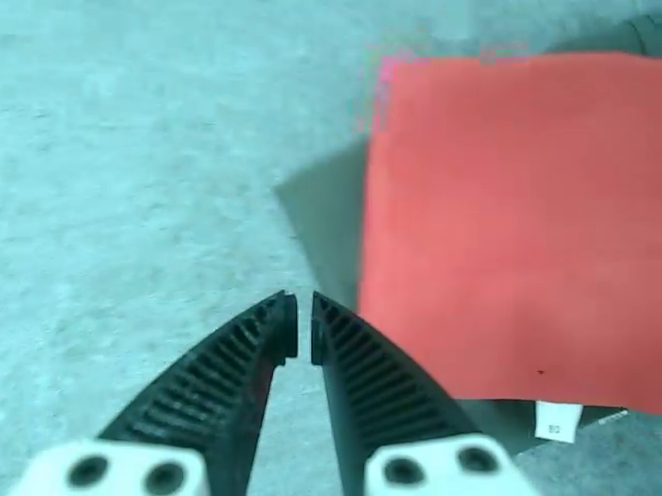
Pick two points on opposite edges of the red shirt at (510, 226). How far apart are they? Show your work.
Real size ~ 13.1 cm
Edge pixels: (510, 62), (510, 398)
Apparent size = 398 - 62 = 336 px
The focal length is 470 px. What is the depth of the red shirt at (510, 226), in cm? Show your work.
Depth = focal length * real size / apparent size = 470 * 13.1 / 336 = 18.3 cm
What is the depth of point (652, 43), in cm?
18.3
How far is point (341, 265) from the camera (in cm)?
21.9
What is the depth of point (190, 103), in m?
0.240
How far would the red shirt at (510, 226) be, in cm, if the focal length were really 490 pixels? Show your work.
Depth = focal length * real size / apparent size = 490 * 13.1 / 336 = 19.1 cm
